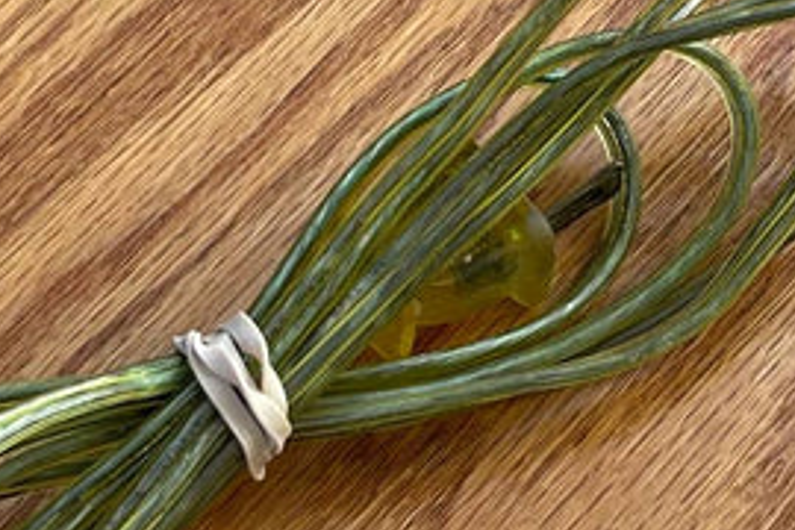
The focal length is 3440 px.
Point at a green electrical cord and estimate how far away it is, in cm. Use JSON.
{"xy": [363, 284], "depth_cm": 56.7}
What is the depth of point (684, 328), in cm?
58.6
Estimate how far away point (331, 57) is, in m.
0.624
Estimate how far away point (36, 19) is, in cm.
62.6
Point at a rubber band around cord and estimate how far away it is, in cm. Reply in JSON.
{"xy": [239, 387], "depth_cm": 55.5}
